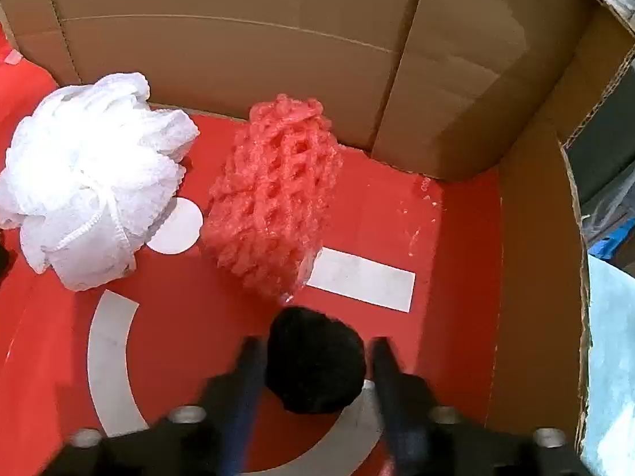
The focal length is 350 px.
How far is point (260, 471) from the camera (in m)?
0.120
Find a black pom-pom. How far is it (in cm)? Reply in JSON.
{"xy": [315, 363], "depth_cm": 11.3}
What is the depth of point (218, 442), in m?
0.070
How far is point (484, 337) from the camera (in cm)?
13.1
